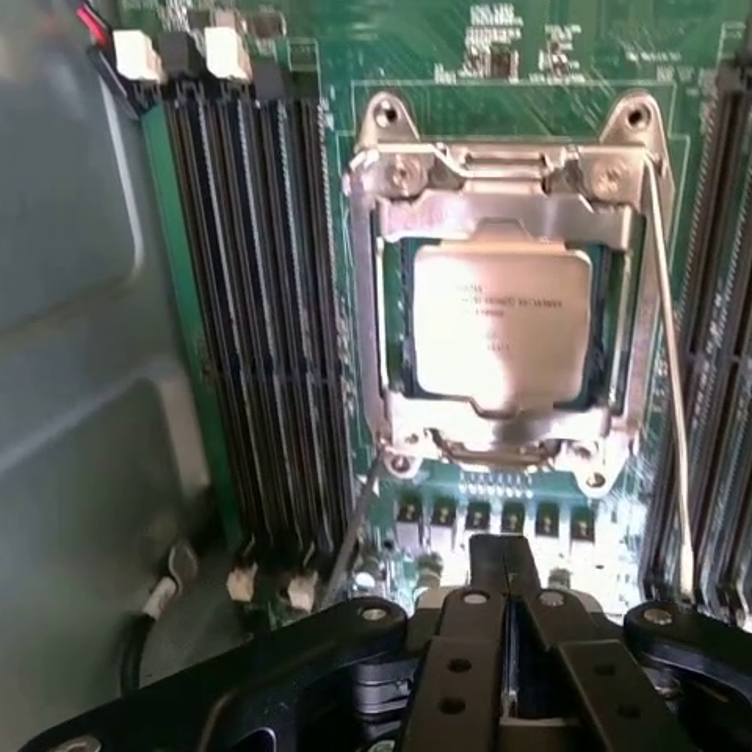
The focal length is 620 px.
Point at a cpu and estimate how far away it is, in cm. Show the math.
Location: (497, 321)
Endpoints: (412, 328), (589, 328)
Span in pixels = 589 - 412 = 177 px
Actual span ≈ 4.4 cm
Distance from the camera = focal length · actual span / span in pixels = 620 · 4.4 / 177 = 15.4 cm
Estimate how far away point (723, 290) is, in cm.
14.6
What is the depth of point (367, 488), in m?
0.180
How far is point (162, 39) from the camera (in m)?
0.126
